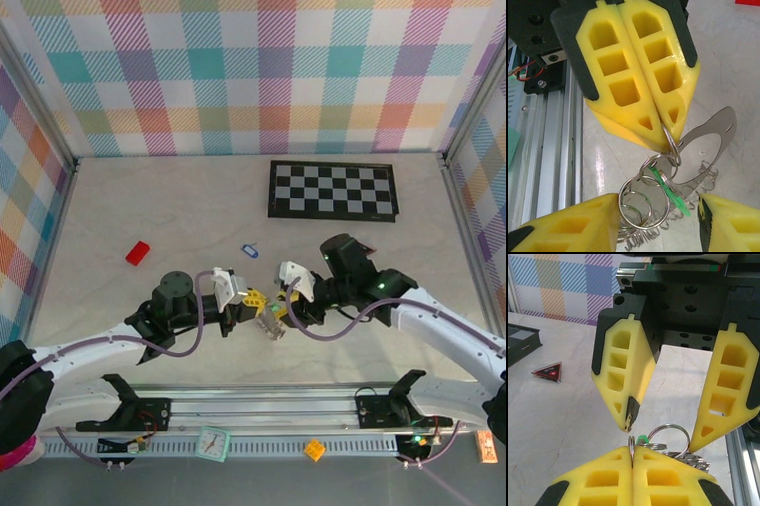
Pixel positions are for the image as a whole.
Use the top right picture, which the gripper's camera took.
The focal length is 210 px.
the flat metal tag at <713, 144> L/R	Right
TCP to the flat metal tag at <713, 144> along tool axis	17.0 cm
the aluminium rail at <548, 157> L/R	Left
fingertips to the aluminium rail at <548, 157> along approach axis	17.8 cm
